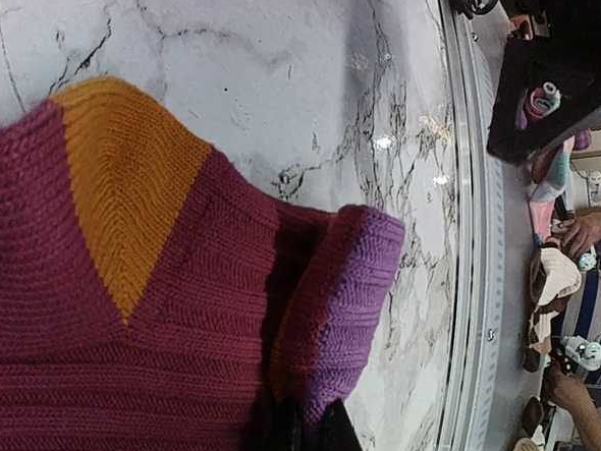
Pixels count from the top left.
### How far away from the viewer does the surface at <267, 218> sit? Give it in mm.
91 millimeters

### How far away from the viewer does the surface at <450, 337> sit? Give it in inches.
7.3 inches

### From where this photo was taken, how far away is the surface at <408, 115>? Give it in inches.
6.4 inches

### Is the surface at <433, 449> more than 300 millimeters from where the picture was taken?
No

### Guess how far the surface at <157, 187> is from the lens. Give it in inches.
2.8 inches

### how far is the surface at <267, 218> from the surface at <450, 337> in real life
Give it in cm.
15.2 centimeters

